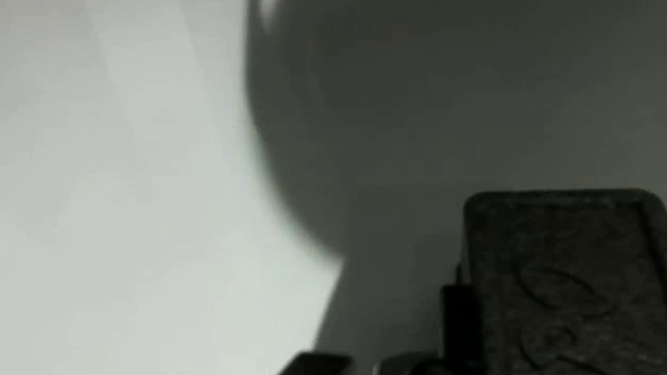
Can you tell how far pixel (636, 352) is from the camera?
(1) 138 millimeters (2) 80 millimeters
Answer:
(1) 138 millimeters
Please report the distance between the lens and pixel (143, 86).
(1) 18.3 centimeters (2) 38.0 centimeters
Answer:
(2) 38.0 centimeters
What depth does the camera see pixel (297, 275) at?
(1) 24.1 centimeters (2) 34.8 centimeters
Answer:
(1) 24.1 centimeters
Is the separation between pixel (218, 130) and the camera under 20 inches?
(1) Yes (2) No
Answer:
(1) Yes
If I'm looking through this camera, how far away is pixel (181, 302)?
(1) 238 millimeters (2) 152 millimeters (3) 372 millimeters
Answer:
(1) 238 millimeters
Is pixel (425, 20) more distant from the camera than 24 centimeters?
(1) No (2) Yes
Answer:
(2) Yes
